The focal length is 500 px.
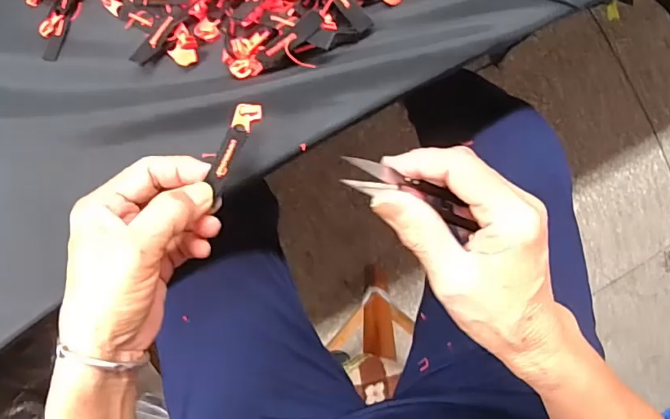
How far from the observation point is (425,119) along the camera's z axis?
26.26 inches

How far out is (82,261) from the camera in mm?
239

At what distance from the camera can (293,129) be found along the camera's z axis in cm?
30.7

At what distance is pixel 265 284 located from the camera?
1.367ft

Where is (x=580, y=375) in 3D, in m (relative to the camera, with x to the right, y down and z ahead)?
(0.144, 0.087, 0.253)

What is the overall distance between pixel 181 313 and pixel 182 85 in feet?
0.625

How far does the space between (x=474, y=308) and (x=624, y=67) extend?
3.540ft

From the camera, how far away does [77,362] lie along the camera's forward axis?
224mm

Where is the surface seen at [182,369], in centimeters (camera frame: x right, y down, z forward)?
(-12.7, 13.3, 39.3)

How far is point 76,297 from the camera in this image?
23.3 cm

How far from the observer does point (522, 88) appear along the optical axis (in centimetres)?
103.6

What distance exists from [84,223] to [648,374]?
1.263 meters

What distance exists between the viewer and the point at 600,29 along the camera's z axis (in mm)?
1029

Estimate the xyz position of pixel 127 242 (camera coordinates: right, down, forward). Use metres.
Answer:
(-0.101, 0.014, 0.233)

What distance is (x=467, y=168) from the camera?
0.246 metres
